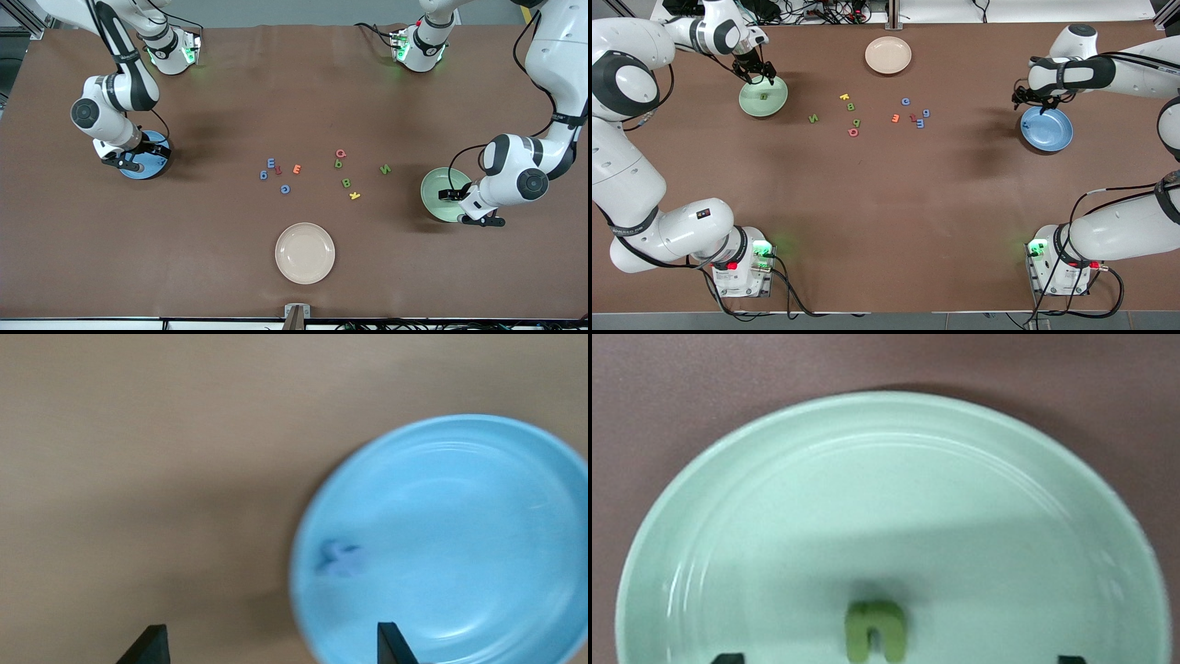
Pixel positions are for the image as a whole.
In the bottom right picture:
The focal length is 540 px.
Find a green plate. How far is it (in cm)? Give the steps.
Pixel: (1041, 505)
Edge pixels: (617, 601), (1168, 601)
Apparent size = 1168 − 617 = 551 px
True size ≈ 19.3 cm
Distance from the camera = focal length × true size ÷ apparent size = 540 × 19.3 ÷ 551 = 18.9 cm
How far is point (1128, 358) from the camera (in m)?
0.190
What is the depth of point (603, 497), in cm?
20.5
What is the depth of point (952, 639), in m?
0.219
